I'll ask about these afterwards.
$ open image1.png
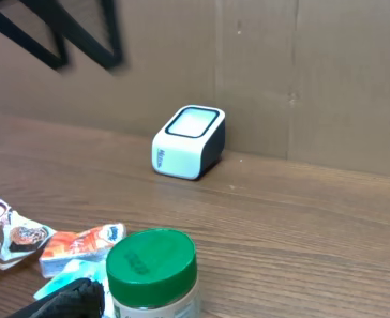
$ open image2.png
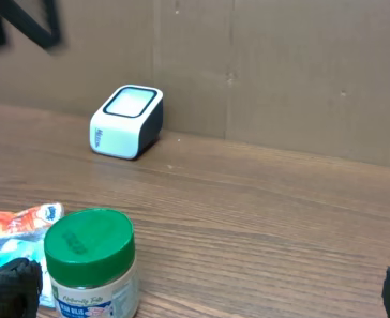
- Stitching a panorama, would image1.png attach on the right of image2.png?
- no
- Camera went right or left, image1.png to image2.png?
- right
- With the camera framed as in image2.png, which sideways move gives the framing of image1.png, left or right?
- left
